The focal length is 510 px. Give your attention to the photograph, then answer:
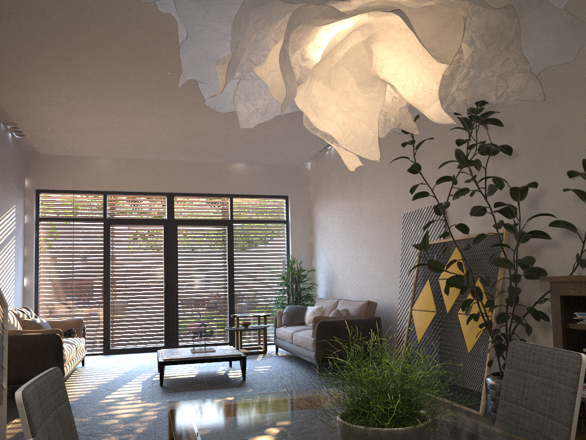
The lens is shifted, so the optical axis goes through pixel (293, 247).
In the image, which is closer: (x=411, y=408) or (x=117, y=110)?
(x=411, y=408)

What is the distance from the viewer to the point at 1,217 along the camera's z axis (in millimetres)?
7230

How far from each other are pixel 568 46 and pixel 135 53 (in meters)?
4.45

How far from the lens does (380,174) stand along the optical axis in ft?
23.3

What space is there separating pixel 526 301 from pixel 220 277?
20.6 ft

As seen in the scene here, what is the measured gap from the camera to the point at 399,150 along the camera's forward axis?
655 cm

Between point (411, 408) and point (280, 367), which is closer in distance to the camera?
point (411, 408)

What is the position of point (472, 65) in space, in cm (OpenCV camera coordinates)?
(49, -49, 138)

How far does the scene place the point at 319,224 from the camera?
9594 millimetres

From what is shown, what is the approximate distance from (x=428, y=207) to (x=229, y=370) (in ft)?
11.3

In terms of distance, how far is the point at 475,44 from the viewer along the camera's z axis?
1343 millimetres

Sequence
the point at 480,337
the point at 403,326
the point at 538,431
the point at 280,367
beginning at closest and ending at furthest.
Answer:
1. the point at 538,431
2. the point at 480,337
3. the point at 403,326
4. the point at 280,367

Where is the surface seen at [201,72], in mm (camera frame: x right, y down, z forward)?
(-262, -503, 1455)

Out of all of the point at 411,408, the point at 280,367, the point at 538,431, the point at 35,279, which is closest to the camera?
the point at 411,408

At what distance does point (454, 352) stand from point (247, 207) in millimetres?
5517

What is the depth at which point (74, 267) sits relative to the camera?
29.3 feet

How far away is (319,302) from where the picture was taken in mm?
8378

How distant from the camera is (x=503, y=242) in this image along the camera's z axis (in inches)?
178

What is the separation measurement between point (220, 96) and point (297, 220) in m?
8.40

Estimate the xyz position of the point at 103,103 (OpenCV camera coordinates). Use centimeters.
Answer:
(-232, -177, 620)

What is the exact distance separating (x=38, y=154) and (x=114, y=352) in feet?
12.0

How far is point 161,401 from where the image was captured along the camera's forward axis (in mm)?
5152

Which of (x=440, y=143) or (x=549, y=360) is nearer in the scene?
(x=549, y=360)
